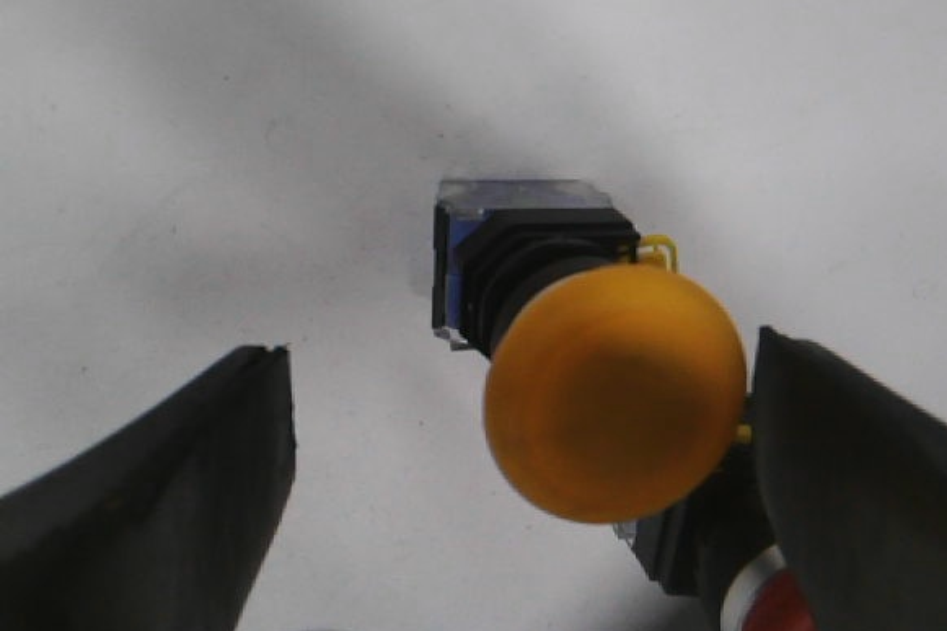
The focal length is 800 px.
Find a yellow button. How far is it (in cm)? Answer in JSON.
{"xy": [616, 382], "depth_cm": 10.8}
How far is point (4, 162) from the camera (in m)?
0.152
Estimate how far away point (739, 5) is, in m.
0.179
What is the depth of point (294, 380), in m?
0.177
